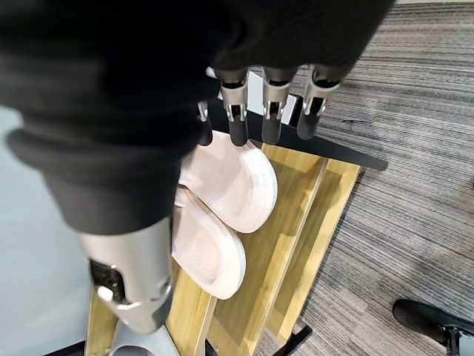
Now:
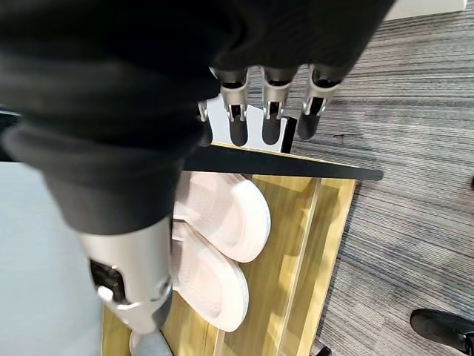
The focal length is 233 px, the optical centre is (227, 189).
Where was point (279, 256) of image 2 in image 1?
[275, 236]
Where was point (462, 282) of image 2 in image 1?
[449, 277]
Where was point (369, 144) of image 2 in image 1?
[378, 133]
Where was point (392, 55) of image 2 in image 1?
[415, 42]
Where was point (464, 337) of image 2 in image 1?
[443, 329]
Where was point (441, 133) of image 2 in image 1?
[452, 129]
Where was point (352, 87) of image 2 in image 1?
[368, 70]
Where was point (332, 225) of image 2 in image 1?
[329, 211]
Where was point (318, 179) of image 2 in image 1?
[324, 161]
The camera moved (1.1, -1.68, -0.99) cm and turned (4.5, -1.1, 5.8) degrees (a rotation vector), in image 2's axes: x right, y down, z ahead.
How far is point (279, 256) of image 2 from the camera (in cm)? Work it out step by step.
In image 1: (275, 236)
Lens distortion: small
Without the rotation = (275, 236) rotated by (-4.5, 1.1, -5.8) degrees = (286, 250)
Disparity in x = 286 - 279 = 7 px, too small to triangulate
Estimated depth ~ 44.2 cm
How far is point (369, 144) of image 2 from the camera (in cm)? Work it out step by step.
In image 1: (378, 133)
Lens distortion: small
Without the rotation = (378, 133) rotated by (-4.5, 1.1, -5.8) degrees = (376, 136)
Disparity in y = 136 - 144 = -8 px, too small to triangulate
Estimated depth ~ 60.2 cm
